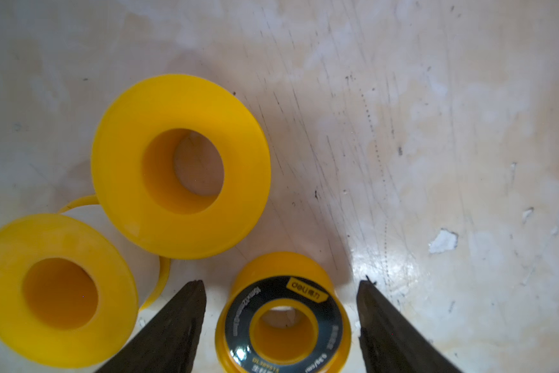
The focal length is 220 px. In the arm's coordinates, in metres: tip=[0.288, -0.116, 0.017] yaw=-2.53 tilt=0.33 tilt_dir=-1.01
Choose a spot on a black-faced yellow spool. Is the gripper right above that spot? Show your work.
Black-faced yellow spool: pixel (283, 280)
Spot straight below the gripper: (275, 295)
Gap right in the image: about 0.003 m
Gap up in the image: about 0.014 m
Image right, in the arm's axes = (cos(yaw), sin(yaw)) = (cos(-2.53), sin(-2.53)) = (-0.819, -0.574)
Image up, in the arm's axes = (-sin(yaw), cos(yaw)) = (0.574, -0.819)
Move = gap right * image right + gap up * image up = 0.003 * (-0.819, -0.574) + 0.014 * (0.574, -0.819) = (0.006, -0.013) m
Target = tip + move = (0.288, -0.116) + (0.006, -0.013) = (0.294, -0.129) m
Length of the move = sqrt(0.006^2 + (-0.013)^2) = 0.014 m
Lined up (within 0.02 m)? 0.014 < 0.02, so yes
